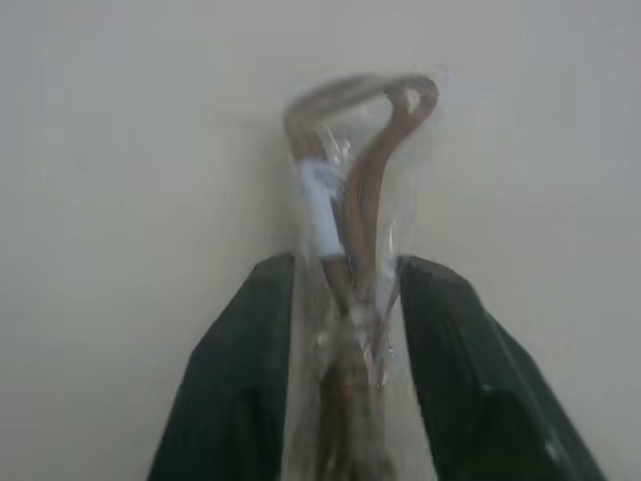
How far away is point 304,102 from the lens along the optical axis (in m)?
0.112

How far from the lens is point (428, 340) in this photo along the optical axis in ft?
0.244

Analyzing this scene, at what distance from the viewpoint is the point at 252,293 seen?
7.5cm

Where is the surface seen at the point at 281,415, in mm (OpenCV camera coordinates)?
(-6, 29, 66)

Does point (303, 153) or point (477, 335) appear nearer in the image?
point (477, 335)

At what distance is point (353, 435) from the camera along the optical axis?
0.264 feet

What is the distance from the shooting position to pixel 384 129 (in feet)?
0.360

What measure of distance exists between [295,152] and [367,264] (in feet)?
0.113

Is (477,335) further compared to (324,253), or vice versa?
(324,253)

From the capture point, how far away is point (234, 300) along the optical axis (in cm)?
7.5

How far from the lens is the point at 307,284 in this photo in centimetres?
10.0

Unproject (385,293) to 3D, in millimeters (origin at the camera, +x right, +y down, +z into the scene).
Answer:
(16, 13, 99)

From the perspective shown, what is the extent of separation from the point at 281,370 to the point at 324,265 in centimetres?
3.3

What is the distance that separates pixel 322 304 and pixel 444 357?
0.114 feet

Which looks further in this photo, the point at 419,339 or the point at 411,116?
the point at 411,116

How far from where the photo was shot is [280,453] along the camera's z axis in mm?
67

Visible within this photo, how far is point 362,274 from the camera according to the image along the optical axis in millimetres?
91

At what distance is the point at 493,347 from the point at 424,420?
0.025m

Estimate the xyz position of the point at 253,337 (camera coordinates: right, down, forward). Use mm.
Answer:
(-11, 16, 65)

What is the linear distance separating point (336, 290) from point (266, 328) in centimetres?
2.7

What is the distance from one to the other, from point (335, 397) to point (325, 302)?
22 millimetres
